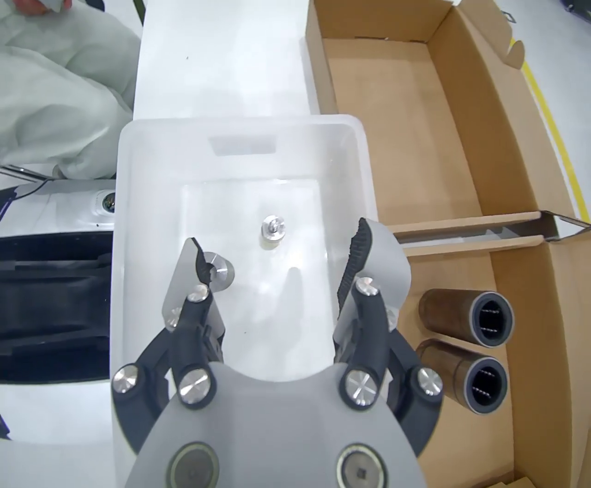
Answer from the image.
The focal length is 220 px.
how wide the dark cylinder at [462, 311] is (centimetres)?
~4.8 cm
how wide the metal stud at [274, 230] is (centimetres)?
~2.3 cm
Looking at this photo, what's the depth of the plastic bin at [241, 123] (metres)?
~0.183 m
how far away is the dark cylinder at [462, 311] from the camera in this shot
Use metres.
~0.197 m
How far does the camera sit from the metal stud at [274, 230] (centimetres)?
~21.2 cm
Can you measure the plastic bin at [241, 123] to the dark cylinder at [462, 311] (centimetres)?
~26.1 cm
